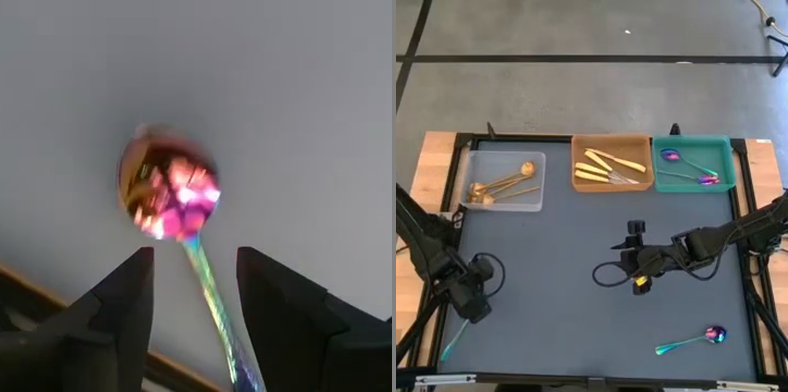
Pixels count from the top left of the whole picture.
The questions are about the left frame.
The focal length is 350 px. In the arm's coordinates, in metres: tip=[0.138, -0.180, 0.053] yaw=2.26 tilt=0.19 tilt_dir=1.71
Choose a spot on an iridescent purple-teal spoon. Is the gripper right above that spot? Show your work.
Iridescent purple-teal spoon: pixel (175, 207)
Spot straight below the gripper: (164, 187)
Error right in the picture ≈ 0.005 m
Error up in the picture ≈ -0.011 m
Picture right, in the arm's axes = (cos(yaw), sin(yaw)) = (cos(2.26), sin(2.26)) = (-0.636, 0.772)
Picture up, in the arm's axes = (-sin(yaw), cos(yaw)) = (-0.772, -0.636)
Move = error right · picture right + error up · picture up = 0.005 · (-0.636, 0.772) + (-0.011) · (-0.772, -0.636) = (0.005, 0.011) m
Goal = tip + move = (0.138, -0.180) + (0.005, 0.011) = (0.143, -0.169) m
Distance to move = √(0.005² + 0.011²) = 0.012 m
Lined up (within 0.02 m)? 0.012 < 0.02, so yes
